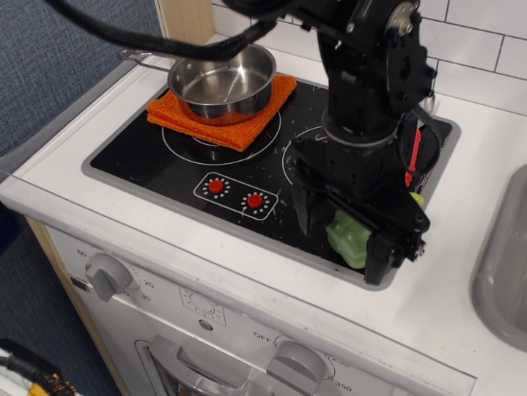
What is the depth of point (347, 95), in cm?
28.5
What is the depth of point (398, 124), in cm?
30.8
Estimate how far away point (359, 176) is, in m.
0.313
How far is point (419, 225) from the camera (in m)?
0.311
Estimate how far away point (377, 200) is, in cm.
32.4
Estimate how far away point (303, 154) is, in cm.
35.2
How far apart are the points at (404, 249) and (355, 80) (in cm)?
10.8
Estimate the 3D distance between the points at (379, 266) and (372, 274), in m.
0.015
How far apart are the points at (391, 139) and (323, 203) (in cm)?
9.7
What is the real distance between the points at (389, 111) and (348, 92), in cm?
2.3
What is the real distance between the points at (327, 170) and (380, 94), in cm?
7.0
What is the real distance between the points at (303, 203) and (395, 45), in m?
0.147
